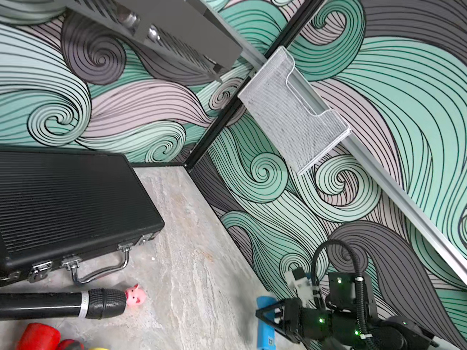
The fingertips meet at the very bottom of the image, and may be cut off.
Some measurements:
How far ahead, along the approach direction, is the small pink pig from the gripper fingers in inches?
~10.0in
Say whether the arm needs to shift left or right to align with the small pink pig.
Left
